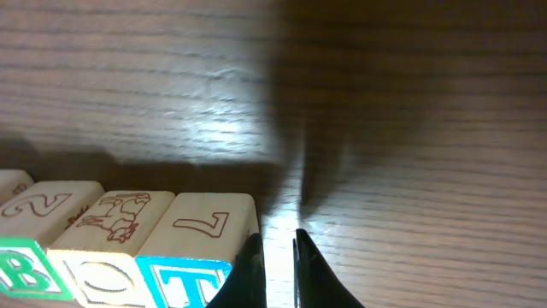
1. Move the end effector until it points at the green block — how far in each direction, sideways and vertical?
left: 8.2cm / down: 0.8cm
